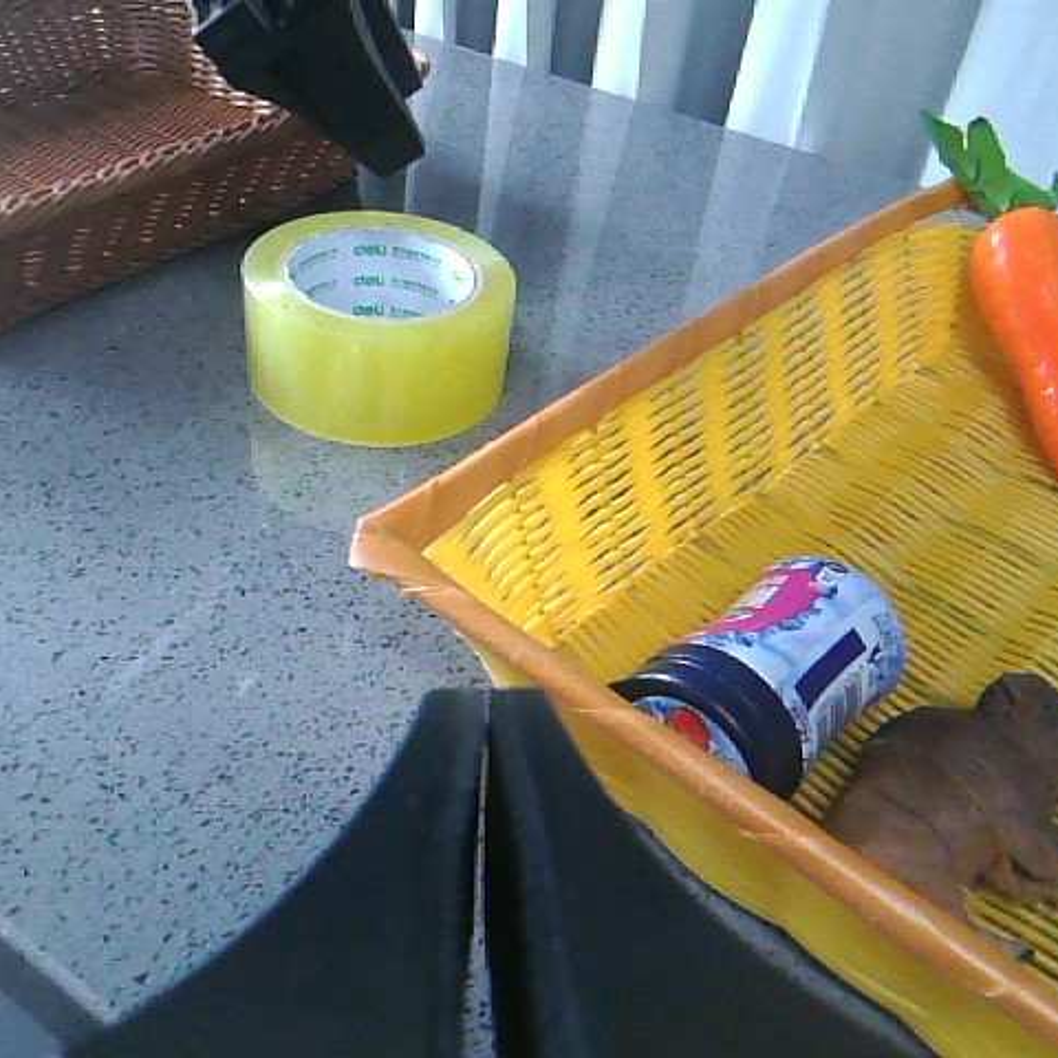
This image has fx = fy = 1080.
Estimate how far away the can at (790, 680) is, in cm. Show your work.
Physical span ≈ 4.1 cm
Opposite edges: (724, 617), (841, 729)
Span in the image = √((841 - 724)² + (729 - 617)²) = 162 px
Depth = focal length × physical span / span in the image = 1080 × 4.1 / 162 = 27.3 cm
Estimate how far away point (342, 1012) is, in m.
0.059
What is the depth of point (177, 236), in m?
0.518
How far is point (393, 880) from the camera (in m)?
0.076
